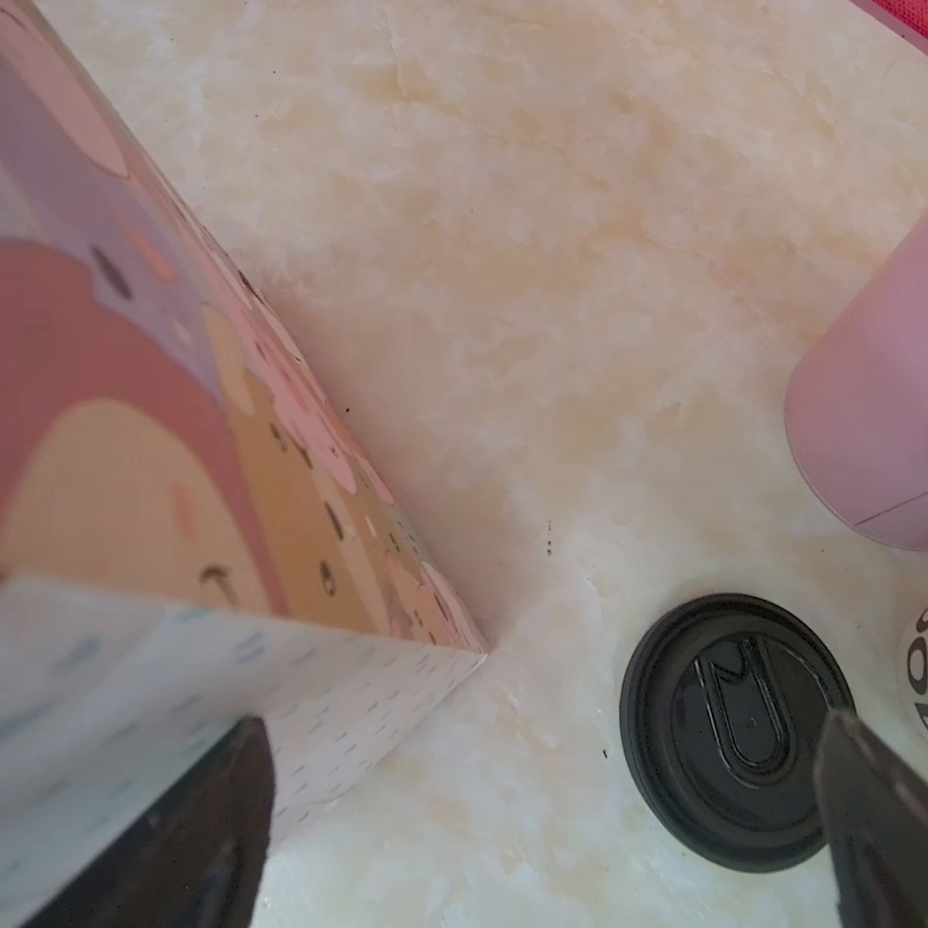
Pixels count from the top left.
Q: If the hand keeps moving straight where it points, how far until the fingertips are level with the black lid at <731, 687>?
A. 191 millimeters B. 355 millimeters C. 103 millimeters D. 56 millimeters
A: C. 103 millimeters
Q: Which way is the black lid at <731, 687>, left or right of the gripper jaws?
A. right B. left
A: A. right
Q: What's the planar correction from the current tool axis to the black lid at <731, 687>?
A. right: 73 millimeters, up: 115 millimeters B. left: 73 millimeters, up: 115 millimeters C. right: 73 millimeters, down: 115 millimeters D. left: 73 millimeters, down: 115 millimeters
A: C. right: 73 millimeters, down: 115 millimeters
